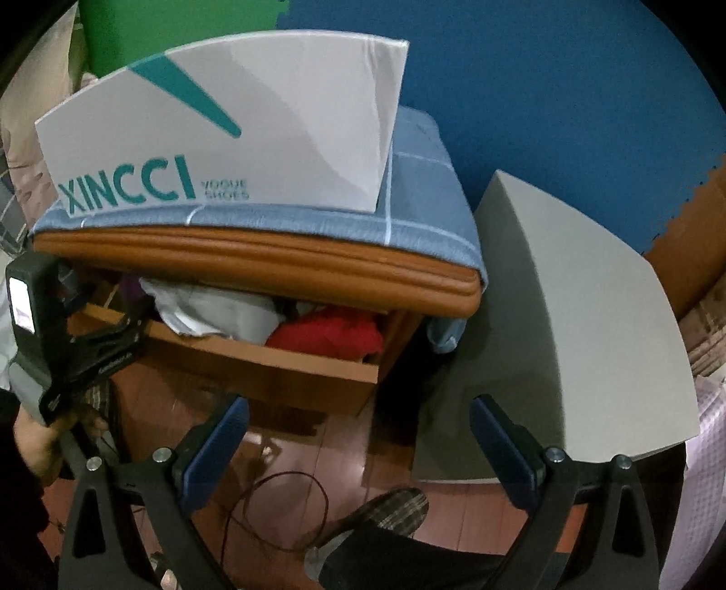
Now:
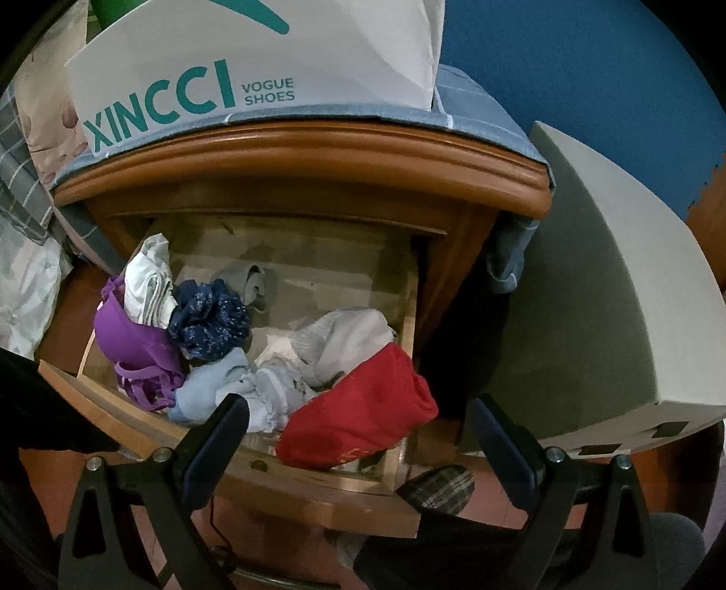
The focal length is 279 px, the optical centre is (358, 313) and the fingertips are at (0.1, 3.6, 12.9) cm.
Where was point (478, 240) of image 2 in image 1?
[416, 320]
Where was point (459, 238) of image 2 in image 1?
[398, 320]
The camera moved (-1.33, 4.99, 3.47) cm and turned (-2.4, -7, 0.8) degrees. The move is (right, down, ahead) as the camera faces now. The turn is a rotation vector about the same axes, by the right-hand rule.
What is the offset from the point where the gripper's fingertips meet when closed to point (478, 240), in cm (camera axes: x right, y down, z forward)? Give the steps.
Same point in image 1: (416, 320)
Lens distortion: too large to triangulate
Estimated depth ≈ 19.5 cm
Right of the camera ≈ 9.3 cm
Down from the camera ≈ -5.6 cm
From the fingertips = (right, down, depth) - fingertips = (9.3, -5.6, 19.5) - (0.1, 3.6, 12.9) = (9.2, -9.2, 6.6) cm
Between the fingers? no
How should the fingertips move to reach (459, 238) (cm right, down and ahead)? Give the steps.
Same point in image 1: (398, 320)
Lens distortion: too large to triangulate
Estimated depth ≈ 19.9 cm
Right of the camera ≈ 7.8 cm
Down from the camera ≈ -5.7 cm
From the fingertips = (right, down, depth) - fingertips = (7.8, -5.7, 19.9) - (0.1, 3.6, 12.9) = (7.7, -9.3, 7.0) cm
Between the fingers? no
